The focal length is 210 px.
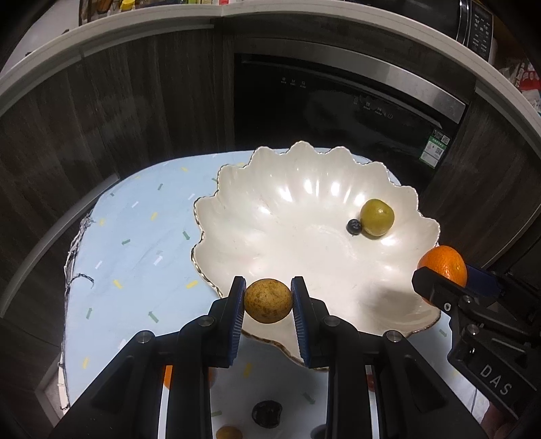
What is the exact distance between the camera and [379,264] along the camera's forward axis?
0.234m

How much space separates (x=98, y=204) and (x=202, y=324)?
13.42 inches

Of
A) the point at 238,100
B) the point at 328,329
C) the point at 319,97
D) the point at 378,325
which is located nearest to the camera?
the point at 328,329

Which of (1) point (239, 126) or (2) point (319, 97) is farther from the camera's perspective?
(1) point (239, 126)

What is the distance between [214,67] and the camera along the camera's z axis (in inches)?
17.73

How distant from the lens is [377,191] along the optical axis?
10.58 inches

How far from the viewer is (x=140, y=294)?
0.200 meters

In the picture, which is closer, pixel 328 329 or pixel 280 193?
pixel 328 329

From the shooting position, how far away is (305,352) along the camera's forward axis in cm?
7.1

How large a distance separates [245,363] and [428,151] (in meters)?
0.496

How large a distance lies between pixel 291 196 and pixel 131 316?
0.257 m

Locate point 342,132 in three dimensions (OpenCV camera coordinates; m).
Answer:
(0.181, -0.236, 0.436)

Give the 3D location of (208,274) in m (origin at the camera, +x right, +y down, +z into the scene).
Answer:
(-0.047, 0.035, 0.162)

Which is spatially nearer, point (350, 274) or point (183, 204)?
point (350, 274)

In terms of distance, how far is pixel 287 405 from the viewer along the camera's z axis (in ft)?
0.473

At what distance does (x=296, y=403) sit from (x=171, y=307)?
161mm

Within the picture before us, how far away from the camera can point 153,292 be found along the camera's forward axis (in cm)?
20.4

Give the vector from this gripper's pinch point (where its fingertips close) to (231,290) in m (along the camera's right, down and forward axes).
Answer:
(-0.018, -0.004, -0.027)

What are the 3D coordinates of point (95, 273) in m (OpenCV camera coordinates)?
(-0.226, 0.056, 0.202)

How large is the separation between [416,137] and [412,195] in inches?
8.22

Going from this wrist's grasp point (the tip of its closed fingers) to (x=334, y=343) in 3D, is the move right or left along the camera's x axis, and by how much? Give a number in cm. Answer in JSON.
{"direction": "right", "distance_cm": 2.6}

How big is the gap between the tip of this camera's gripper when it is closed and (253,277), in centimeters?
8.8

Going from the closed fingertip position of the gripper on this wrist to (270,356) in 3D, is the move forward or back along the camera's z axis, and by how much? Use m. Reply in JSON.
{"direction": "forward", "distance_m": 0.046}

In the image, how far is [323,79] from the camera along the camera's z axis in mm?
366

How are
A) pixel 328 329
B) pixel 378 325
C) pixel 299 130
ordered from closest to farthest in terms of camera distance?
pixel 328 329 → pixel 378 325 → pixel 299 130

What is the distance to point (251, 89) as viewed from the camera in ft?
1.607

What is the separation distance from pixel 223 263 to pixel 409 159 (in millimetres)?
442
